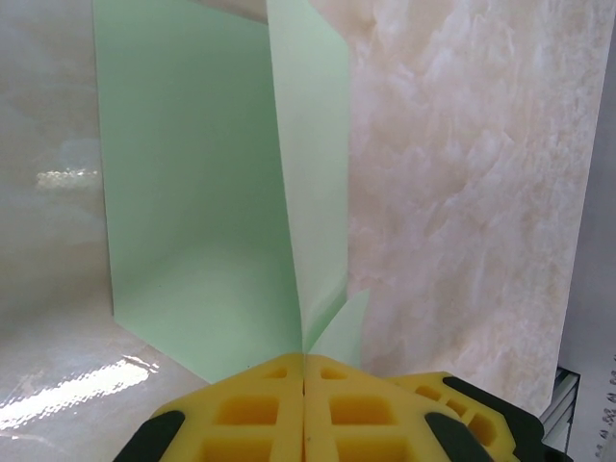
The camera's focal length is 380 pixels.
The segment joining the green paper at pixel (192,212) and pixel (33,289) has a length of 4.8 cm.
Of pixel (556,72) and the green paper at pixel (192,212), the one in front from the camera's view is the green paper at pixel (192,212).
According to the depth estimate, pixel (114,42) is 10.1 cm from the camera.
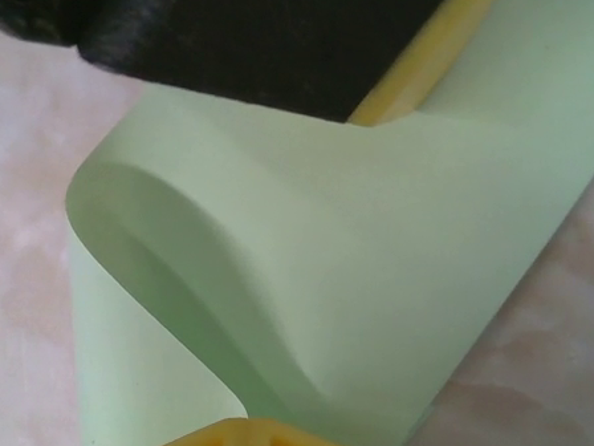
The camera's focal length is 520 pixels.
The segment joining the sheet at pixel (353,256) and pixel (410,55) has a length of 4.9 cm.
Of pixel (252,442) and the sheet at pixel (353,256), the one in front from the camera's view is pixel (252,442).
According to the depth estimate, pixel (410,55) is 7.1 cm from the camera.
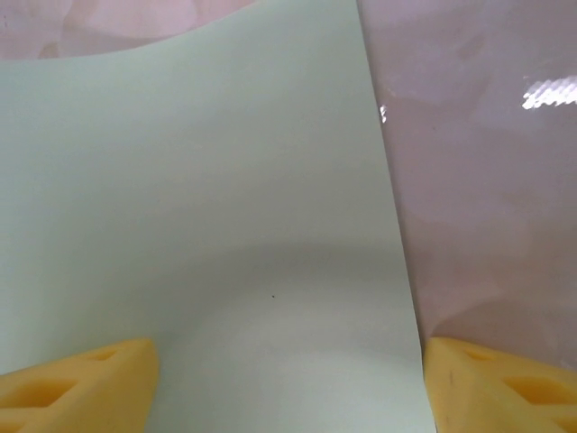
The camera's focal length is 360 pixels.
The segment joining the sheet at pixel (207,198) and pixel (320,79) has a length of 4.5 cm.
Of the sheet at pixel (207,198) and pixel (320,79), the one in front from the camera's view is pixel (320,79).
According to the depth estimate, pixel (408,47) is 7.4 cm from the camera.
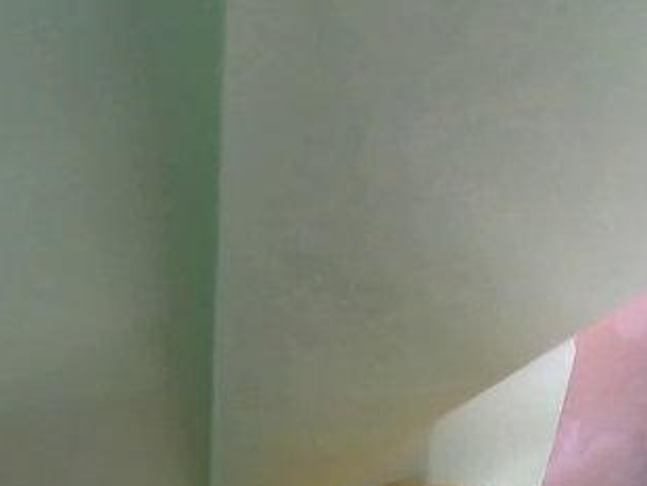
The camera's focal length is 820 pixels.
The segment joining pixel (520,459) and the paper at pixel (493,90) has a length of 5.1 cm.
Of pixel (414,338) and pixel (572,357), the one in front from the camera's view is pixel (414,338).
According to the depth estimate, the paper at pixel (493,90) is 7.8 cm from the camera.
